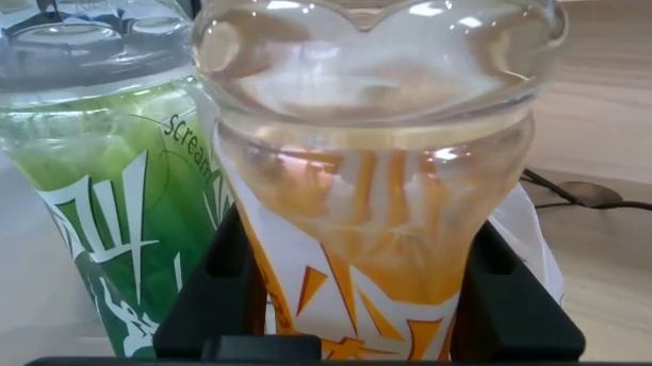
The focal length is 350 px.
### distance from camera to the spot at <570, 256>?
The depth is 24.4cm.

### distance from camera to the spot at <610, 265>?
The depth is 23.5cm.

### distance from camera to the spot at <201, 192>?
The depth is 12.5cm.

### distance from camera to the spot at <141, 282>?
The depth is 12.2cm.

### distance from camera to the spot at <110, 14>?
The depth is 9.1cm.

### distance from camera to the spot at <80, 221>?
The depth is 10.6cm.

